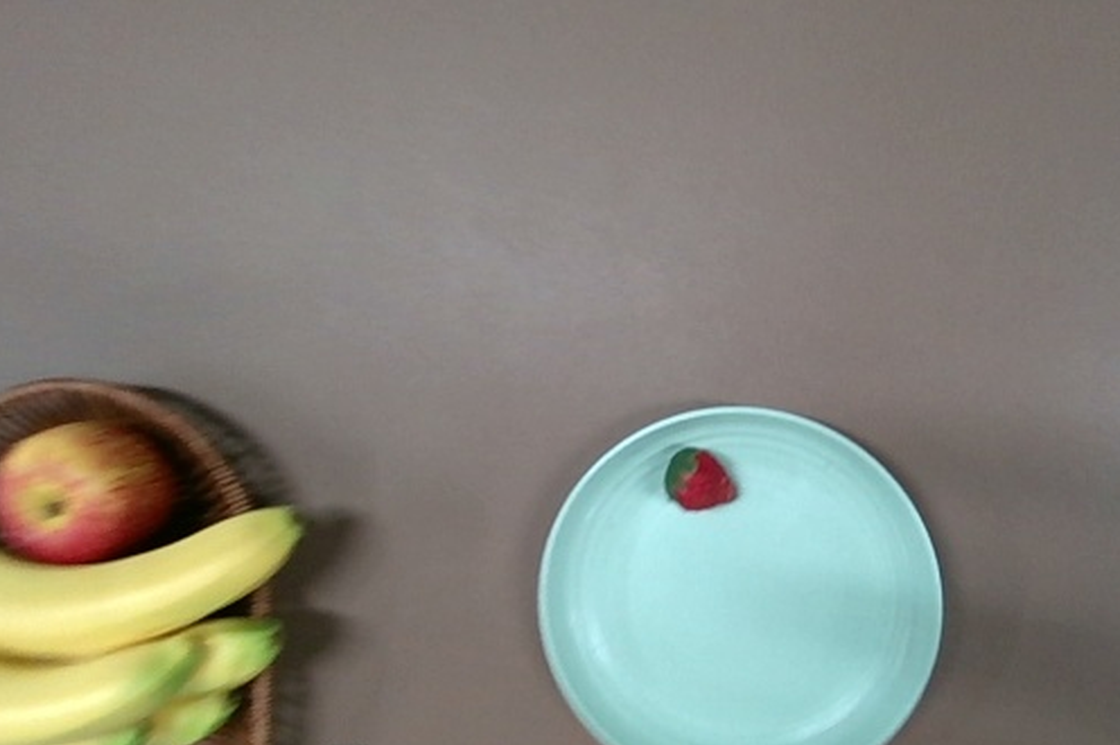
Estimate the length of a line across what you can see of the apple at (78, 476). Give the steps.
Actual size ≈ 6.7 cm
Opposite edges: (68, 426), (95, 561)
Size in the image = √((95 - 68)² + (561 - 426)²) = 138 px
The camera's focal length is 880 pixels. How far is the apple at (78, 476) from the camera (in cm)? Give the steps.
Depth = focal length × actual size / size in the image = 880 × 6.7 / 138 = 42.7 cm
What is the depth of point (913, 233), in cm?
42.1
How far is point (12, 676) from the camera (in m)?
0.405
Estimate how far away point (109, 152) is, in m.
0.465
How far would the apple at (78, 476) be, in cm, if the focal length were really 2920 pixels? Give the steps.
Depth = focal length × actual size / size in the image = 2920 × 6.7 / 138 = 141.8 cm
